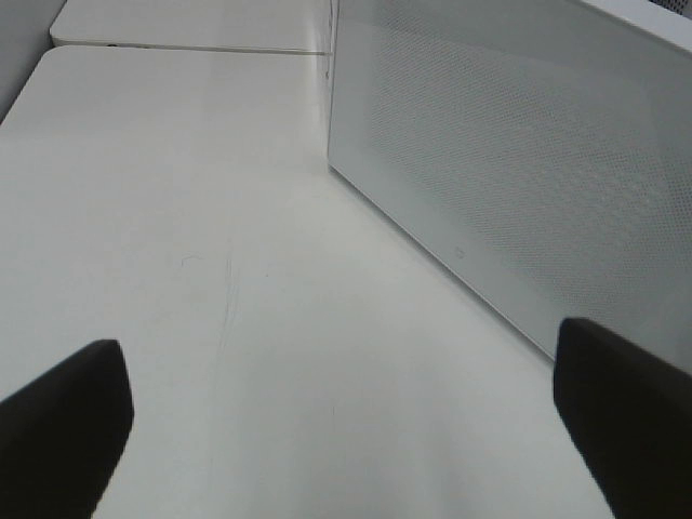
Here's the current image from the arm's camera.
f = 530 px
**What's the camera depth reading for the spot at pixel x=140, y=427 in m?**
0.360 metres

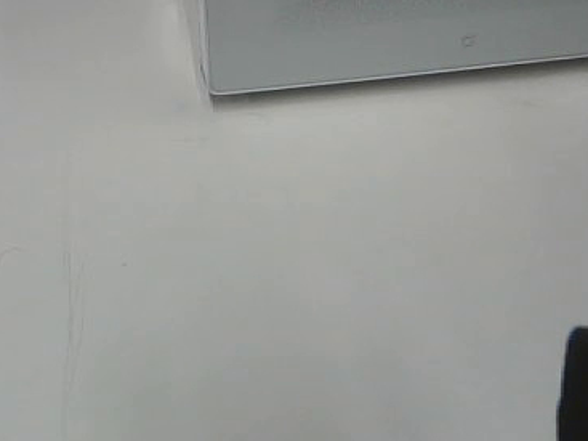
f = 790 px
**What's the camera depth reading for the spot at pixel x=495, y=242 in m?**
0.465 metres

